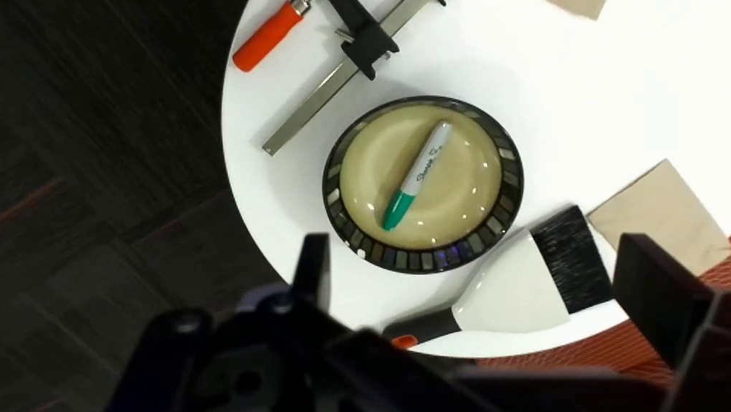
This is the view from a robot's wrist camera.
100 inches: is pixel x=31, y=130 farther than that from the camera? No
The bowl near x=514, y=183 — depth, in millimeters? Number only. 533
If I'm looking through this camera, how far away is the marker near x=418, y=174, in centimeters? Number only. 53.1
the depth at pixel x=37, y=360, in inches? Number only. 65.7
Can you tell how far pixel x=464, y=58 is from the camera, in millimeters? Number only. 518
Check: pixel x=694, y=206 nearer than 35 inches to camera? Yes
